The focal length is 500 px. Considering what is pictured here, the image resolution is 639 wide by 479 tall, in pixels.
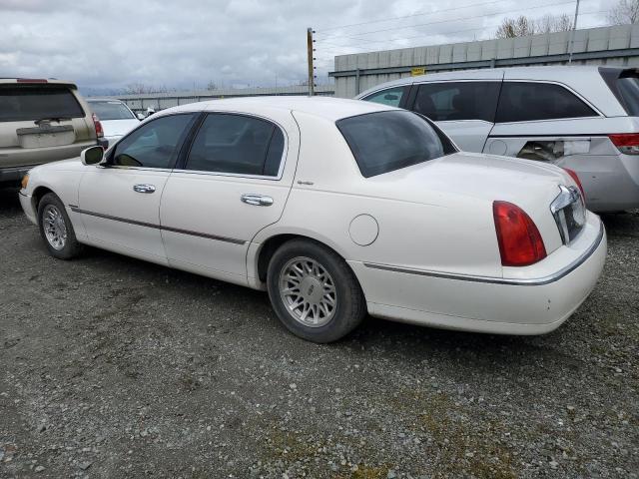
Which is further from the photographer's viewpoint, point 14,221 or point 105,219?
point 14,221

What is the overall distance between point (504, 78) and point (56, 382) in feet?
16.9

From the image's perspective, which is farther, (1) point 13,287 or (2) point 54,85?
(2) point 54,85

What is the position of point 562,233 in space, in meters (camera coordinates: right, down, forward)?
(1.38, -0.04, 2.86)

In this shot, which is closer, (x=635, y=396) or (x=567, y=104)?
(x=635, y=396)

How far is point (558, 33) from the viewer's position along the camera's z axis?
512 inches

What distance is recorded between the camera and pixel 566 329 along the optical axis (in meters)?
3.39

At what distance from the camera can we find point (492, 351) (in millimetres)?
3182

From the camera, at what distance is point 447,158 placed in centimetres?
366

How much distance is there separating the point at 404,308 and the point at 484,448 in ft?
2.75

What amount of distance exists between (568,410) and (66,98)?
7687mm

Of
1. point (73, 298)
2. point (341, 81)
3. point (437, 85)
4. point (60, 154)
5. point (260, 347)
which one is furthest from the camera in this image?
point (341, 81)

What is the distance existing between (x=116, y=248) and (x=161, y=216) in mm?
839

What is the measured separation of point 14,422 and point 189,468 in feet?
3.43

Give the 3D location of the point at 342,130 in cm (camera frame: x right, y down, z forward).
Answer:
(15, -71, 326)

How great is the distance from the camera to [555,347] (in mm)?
3184

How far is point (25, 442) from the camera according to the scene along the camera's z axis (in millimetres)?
2455

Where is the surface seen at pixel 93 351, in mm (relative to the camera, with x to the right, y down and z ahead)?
(-1478, 734, 3287)

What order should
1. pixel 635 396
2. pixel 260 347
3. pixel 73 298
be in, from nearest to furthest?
pixel 635 396, pixel 260 347, pixel 73 298

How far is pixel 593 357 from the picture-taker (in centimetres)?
305

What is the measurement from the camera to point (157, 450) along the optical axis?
2393 mm

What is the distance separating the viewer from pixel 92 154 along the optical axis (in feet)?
14.8

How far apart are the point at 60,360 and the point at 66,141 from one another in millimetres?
5183
